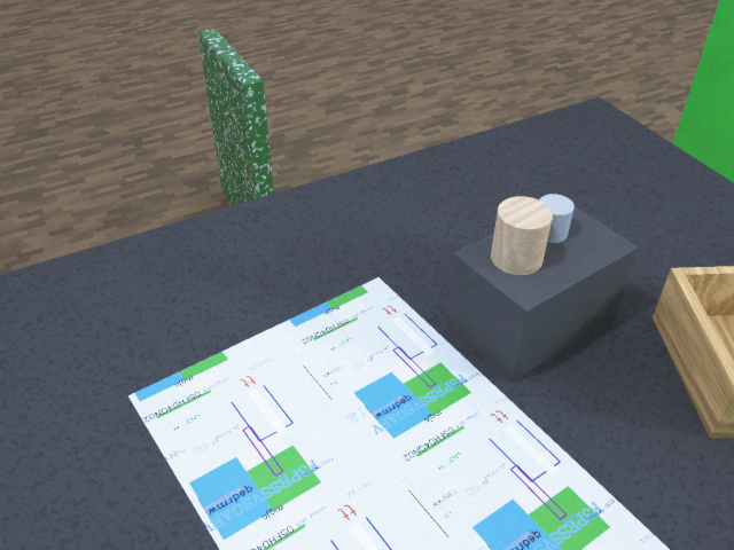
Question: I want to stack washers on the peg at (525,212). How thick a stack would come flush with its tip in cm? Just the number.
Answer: 4

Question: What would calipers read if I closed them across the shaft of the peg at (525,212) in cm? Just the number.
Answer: 4

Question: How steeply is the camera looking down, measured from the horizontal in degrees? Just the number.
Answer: 42

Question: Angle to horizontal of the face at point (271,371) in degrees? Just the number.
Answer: 0

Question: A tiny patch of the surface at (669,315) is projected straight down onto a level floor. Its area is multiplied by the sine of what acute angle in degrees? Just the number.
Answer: 0

